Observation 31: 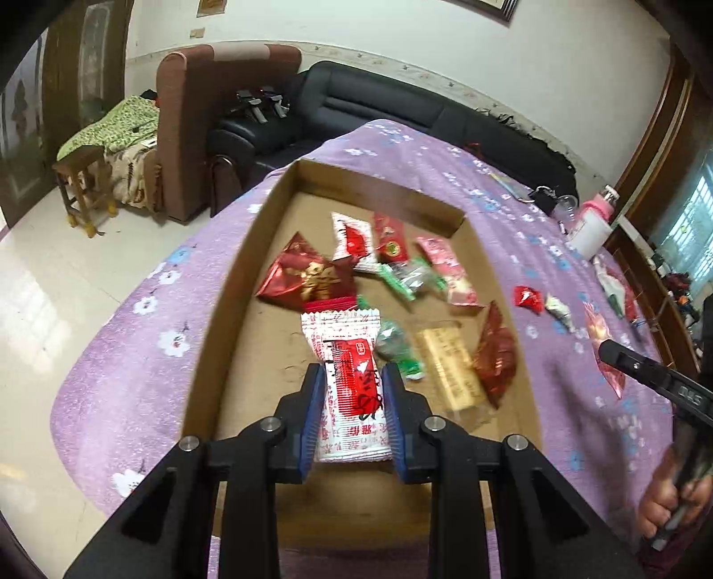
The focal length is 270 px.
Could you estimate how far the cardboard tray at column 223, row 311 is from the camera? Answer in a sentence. The cardboard tray at column 223, row 311 has a depth from the camera of 13.3 cm.
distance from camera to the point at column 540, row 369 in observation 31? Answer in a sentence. The point at column 540, row 369 in observation 31 sits 22.6 cm from the camera.
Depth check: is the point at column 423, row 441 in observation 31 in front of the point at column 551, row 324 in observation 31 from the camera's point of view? yep
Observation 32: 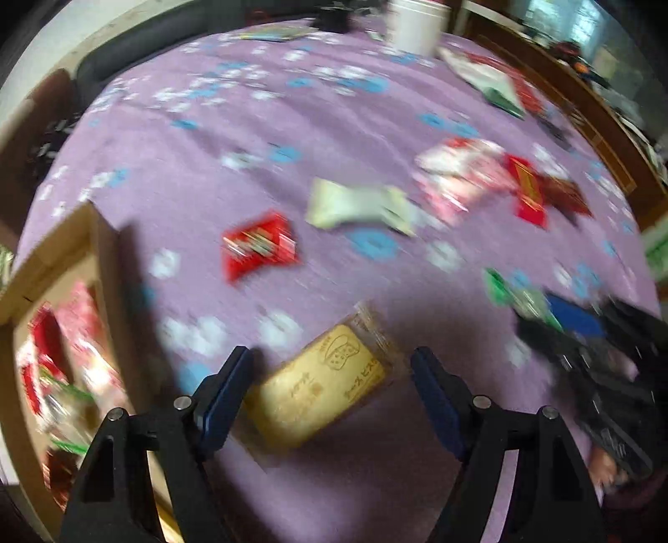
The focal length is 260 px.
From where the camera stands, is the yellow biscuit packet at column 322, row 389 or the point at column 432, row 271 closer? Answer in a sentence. Out of the yellow biscuit packet at column 322, row 389 and the point at column 432, row 271, closest to the camera is the yellow biscuit packet at column 322, row 389.
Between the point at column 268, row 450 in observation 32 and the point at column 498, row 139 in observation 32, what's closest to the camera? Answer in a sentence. Looking at the point at column 268, row 450 in observation 32 and the point at column 498, row 139 in observation 32, what sits nearer the lens is the point at column 268, row 450 in observation 32.
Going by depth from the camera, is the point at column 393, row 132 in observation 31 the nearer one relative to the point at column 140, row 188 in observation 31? yep
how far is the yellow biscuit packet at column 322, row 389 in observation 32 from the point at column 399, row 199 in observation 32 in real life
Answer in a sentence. The distance separating the point at column 399, row 199 in observation 32 and the yellow biscuit packet at column 322, row 389 in observation 32 is roughly 11.8 cm.
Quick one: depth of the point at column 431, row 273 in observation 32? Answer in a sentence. From the lens, the point at column 431, row 273 in observation 32 is about 14.2 cm away.
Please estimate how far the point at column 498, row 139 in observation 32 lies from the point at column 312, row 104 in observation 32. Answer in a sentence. The Euclidean distance from the point at column 498, row 139 in observation 32 to the point at column 312, row 104 in observation 32 measures 19.2 cm.
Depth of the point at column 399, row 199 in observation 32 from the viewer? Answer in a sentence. Along the camera's viewing axis, the point at column 399, row 199 in observation 32 is 15.1 cm out.
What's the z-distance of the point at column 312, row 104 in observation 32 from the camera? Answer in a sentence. The point at column 312, row 104 in observation 32 has a depth from the camera of 18.7 cm.
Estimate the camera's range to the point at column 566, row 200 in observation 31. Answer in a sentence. Along the camera's viewing axis, the point at column 566, row 200 in observation 31 is 53.6 cm out.
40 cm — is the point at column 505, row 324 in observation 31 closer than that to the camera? yep
